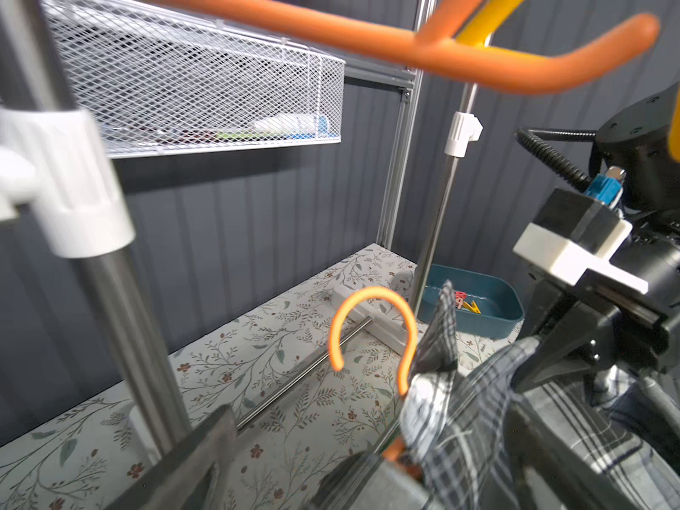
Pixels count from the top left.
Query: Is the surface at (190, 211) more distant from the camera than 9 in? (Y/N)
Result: Y.
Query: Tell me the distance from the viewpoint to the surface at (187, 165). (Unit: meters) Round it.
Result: 0.44 m.
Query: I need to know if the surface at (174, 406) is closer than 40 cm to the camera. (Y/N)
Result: Y.
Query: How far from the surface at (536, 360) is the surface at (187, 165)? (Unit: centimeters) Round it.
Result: 48 cm.
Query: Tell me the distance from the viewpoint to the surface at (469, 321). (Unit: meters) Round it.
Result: 0.58 m.
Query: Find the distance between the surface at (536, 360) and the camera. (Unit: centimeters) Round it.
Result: 20 cm.
